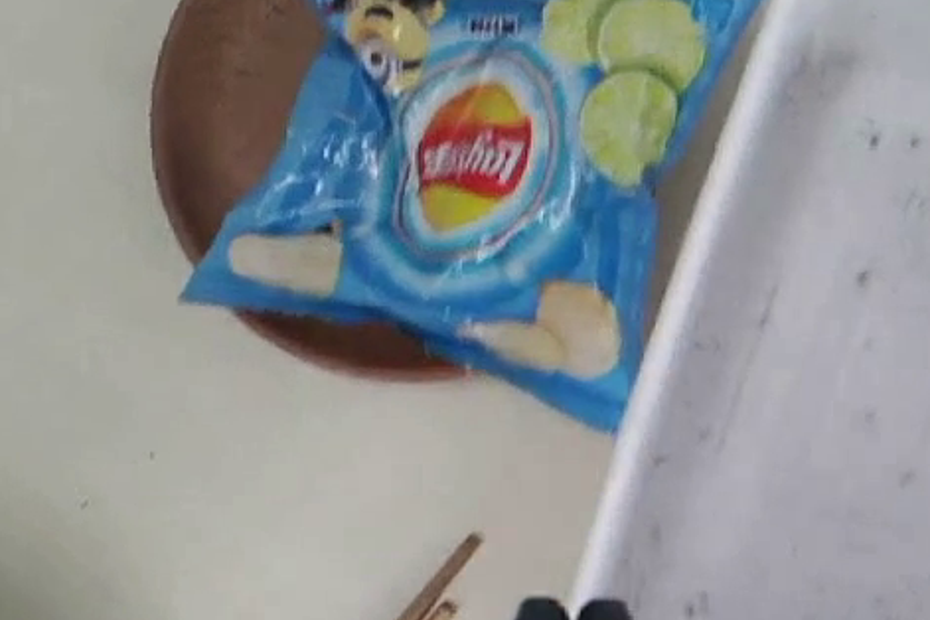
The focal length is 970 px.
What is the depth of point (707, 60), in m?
0.237
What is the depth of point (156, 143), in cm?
28.5
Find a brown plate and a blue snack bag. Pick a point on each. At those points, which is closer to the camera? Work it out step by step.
Brown plate: pixel (239, 48), depth ~ 29.0 cm
Blue snack bag: pixel (455, 192), depth ~ 24.5 cm
Compare the depths: 24.5 < 29.0
Closer: blue snack bag
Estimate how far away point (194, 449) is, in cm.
30.9
